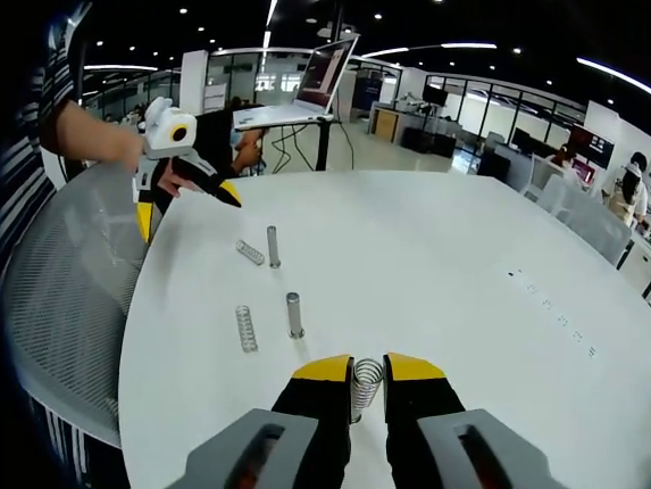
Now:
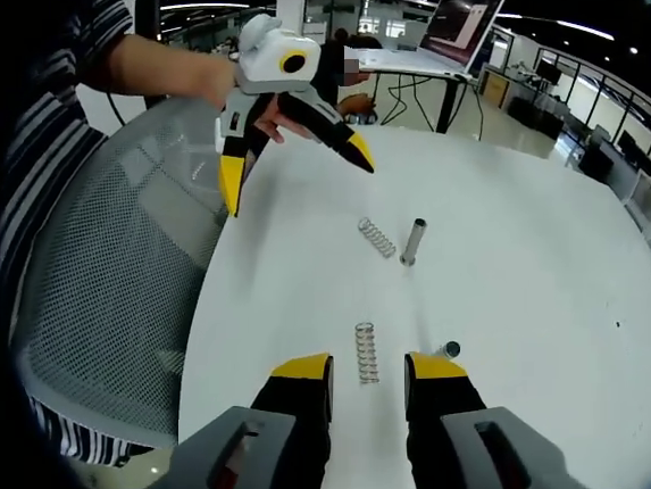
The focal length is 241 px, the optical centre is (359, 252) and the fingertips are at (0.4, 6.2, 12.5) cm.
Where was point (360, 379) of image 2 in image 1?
[243, 350]
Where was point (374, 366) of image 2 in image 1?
[251, 339]
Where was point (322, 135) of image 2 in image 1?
[203, 186]
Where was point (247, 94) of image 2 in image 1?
[151, 160]
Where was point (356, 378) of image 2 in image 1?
[241, 350]
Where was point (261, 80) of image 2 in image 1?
[160, 148]
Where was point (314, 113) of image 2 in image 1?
[196, 169]
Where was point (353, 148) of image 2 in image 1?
[224, 191]
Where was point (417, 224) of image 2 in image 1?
[268, 230]
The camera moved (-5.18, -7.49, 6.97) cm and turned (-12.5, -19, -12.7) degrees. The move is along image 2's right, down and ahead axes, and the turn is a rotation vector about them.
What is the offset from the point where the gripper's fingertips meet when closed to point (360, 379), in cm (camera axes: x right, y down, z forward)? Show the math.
Match in image 1: (243, 350)
Lens distortion: significant, but it mostly cancels in the depth
Without the rotation = (243, 350) rotated by (12.5, 19, 12.7) degrees = (323, 271)
Disparity in y = 271 − 379 = -108 px
Pixels from centre = 271 − 252 = 19 px
Depth = (focal length × move down − pixels from centre × move ahead) ÷ disparity = (241 × (-7.49) − 19 × 6.97) ÷ (-108) = (-1805.09 − 132.43) ÷ (-108) = -1937.52 ÷ (-108) = 17.9 cm
Right of the camera ≈ 0.1 cm
Down from the camera ≈ 10.4 cm
Offset = (right, down, depth) − fingertips = (0.1, 10.4, 17.9) − (0.4, 6.2, 12.5) = (-0.3, 4.2, 5.4) cm
Would closing now pinch that exact spot? no
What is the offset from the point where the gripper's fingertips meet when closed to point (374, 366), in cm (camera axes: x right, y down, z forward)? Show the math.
Match in image 1: (251, 339)
Lens distortion: significant, but it mostly cancels in the depth
Without the rotation = (251, 339) rotated by (12.5, 19, 12.7) degrees = (331, 264)
Disparity in y = 264 − 366 = -102 px
Pixels from centre = 264 − 252 = 12 px
Depth = (focal length × move down − pixels from centre × move ahead) ÷ disparity = (241 × (-7.49) − 12 × 6.97) ÷ (-102) = (-1805.09 − 83.64) ÷ (-102) = -1888.73 ÷ (-102) = 18.5 cm
Right of the camera ≈ 1.2 cm
Down from the camera ≈ 9.5 cm
Offset = (right, down, depth) − fingertips = (1.2, 9.5, 18.5) − (0.4, 6.2, 12.5) = (0.8, 3.3, 6.0) cm
Would closing now pinch that exact spot? no
